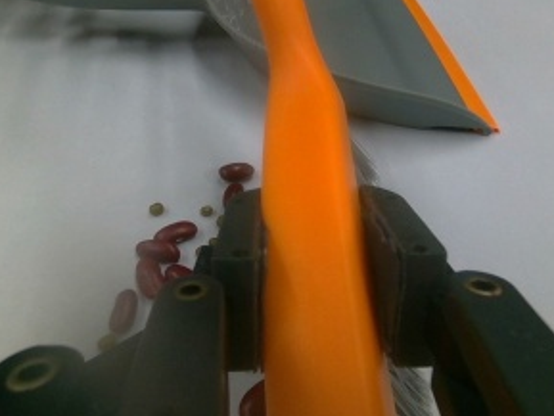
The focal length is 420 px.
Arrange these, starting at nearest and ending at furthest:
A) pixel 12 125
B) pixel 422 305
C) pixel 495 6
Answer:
pixel 422 305, pixel 12 125, pixel 495 6

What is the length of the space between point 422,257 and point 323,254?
0.061 feet

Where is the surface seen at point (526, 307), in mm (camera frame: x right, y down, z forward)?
(38, 15, 63)

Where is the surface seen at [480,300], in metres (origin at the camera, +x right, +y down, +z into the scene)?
(0.031, 0.014, 0.065)

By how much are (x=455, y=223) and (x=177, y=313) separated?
142 millimetres

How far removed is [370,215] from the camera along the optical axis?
0.298 ft

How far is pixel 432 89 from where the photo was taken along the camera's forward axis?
0.728 ft

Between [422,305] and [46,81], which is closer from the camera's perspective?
[422,305]

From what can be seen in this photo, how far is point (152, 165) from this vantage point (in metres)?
0.183

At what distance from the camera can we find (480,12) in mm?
300

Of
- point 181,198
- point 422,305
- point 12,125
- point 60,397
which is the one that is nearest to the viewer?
point 60,397

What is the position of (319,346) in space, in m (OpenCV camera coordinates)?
(0.007, 0.024, 0.072)

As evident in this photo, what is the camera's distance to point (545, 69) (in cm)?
25.5

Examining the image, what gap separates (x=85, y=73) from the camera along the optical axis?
0.222 metres

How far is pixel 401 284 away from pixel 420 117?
0.484 feet

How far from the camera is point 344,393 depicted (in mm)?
68

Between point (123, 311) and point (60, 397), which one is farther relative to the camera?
point (123, 311)

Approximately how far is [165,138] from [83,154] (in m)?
0.037

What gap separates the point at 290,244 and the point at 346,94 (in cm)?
13.3

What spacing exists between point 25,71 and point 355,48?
187mm

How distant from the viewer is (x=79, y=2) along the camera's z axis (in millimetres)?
219

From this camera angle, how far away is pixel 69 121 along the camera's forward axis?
0.647ft

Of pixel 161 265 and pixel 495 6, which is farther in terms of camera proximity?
pixel 495 6
